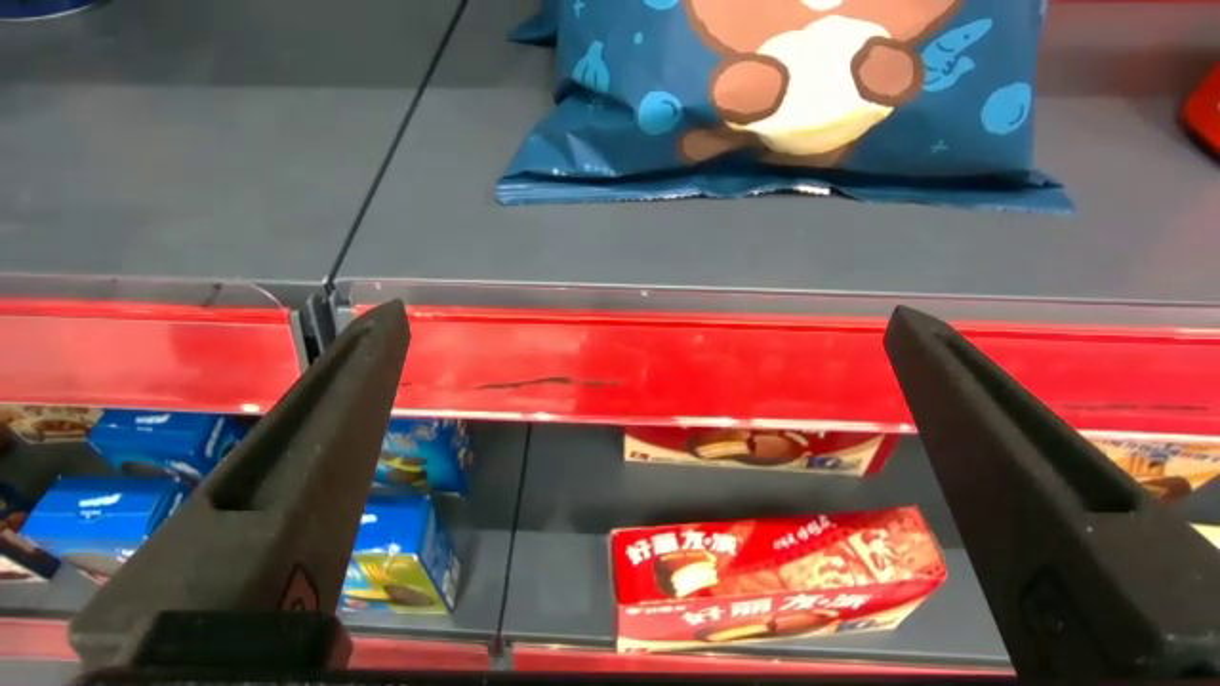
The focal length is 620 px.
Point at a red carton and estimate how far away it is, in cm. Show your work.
Location: (772, 563)
Edges: (616, 591), (945, 565)
Size in pixels = √((945 − 616)² + (591 − 565)²) = 330 px
Real size ≈ 24.6 cm
Depth = focal length × real size ÷ size in pixels = 620 × 24.6 ÷ 330 = 46.2 cm
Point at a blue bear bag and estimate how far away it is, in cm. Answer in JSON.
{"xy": [782, 86], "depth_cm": 19.8}
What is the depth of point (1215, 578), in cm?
6.6
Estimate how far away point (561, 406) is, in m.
0.221
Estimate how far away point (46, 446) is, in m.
0.620
